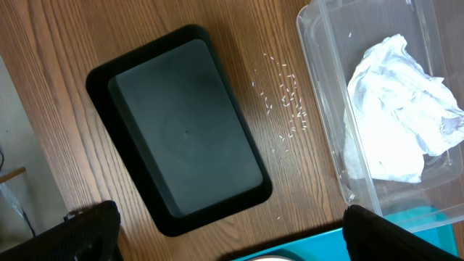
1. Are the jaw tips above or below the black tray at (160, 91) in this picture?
below
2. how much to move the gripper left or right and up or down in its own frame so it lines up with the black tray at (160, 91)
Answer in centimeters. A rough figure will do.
left: 11 / down: 3
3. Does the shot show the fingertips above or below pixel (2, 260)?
above
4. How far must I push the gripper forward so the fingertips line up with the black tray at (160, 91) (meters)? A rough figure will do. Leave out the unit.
0.28
